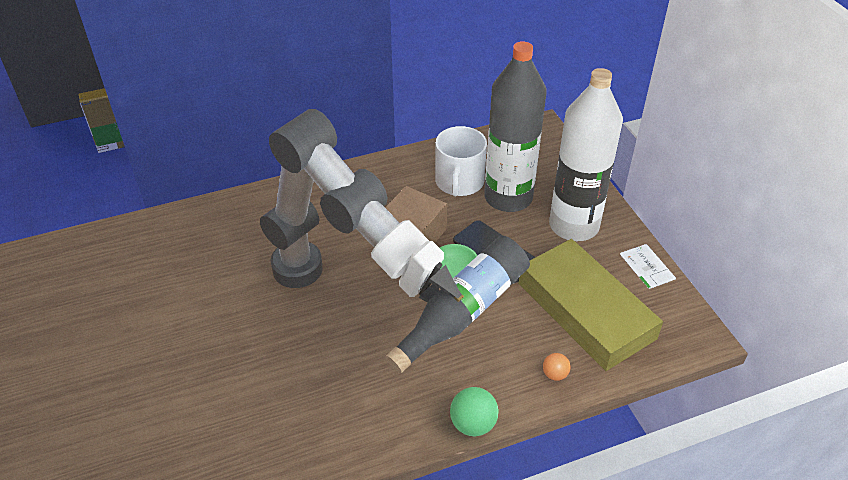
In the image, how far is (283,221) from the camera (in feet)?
4.083

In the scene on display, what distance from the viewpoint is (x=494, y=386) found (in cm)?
120.9

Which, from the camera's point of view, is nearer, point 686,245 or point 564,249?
point 564,249

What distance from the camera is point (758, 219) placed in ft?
4.972

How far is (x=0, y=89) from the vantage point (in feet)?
10.689

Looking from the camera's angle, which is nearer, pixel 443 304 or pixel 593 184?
pixel 443 304

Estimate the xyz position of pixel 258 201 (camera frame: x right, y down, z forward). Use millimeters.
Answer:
(-297, -69, 1482)

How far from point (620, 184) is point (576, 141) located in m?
1.629

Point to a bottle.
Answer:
(586, 160)

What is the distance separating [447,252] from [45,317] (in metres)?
0.648

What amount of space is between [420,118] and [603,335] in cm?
202.1

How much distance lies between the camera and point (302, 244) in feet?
4.256

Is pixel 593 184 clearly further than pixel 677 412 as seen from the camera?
No

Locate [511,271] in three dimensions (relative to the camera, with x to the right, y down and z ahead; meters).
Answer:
(0.117, 0.042, 1.104)

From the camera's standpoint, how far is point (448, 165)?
144.7 cm

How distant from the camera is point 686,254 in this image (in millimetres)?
1776

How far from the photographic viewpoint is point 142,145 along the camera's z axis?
2417mm

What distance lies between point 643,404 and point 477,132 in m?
1.038

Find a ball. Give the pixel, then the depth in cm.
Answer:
(474, 411), 110.8 cm
